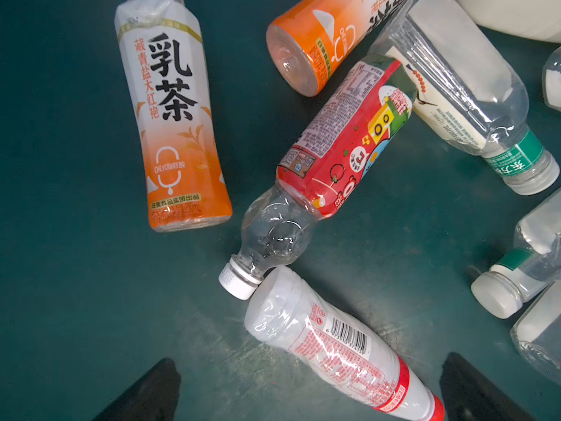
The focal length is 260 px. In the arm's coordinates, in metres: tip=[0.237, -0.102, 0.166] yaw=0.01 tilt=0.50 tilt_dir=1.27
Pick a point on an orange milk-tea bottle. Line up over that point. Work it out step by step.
Orange milk-tea bottle: pixel (158, 30)
Going straight down, the gripper lands at: (281, 286)
Offset right in the image ≈ -0.084 m
Offset up in the image ≈ 0.170 m
Image right, in the arm's axes = (cos(yaw), sin(yaw)) = (cos(0.01), sin(0.01)) = (1.000, 0.010)
Image up, in the arm's axes = (-sin(yaw), cos(yaw)) = (-0.010, 1.000)
Move = offset right * image right + offset up * image up = -0.084 * (1.000, 0.010) + 0.170 * (-0.010, 1.000) = (-0.086, 0.169) m
New position = tip + move = (0.237, -0.102) + (-0.086, 0.169) = (0.151, 0.067) m
Length of the move = sqrt((-0.086)^2 + 0.169^2) = 0.190 m
Lined up before moving (within 0.02 m)? 0.190 >= 0.02, so no
